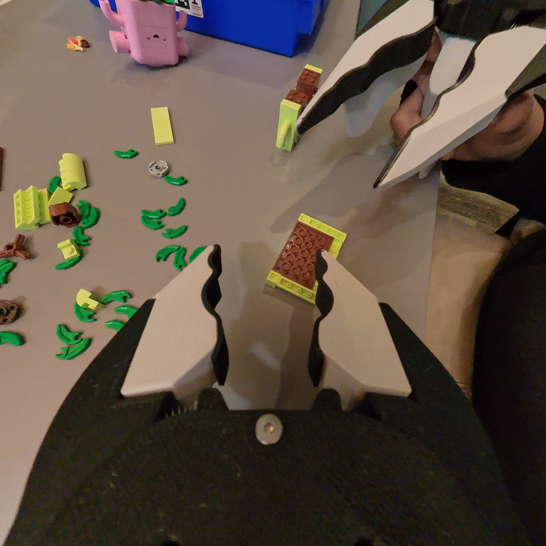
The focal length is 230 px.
Q: Less than 30 centimeters between the lens and the point at (51, 418)?
A: yes
Q: Looking at this photo, what's the depth of the point at (31, 139)?
A: 20.4 centimeters
Q: Of the point at (440, 372) and the point at (150, 220), which one is farther from the camera?
A: the point at (150, 220)
Q: Distance from camera to the point at (289, 255): does it exceed 33 centimeters?
A: no
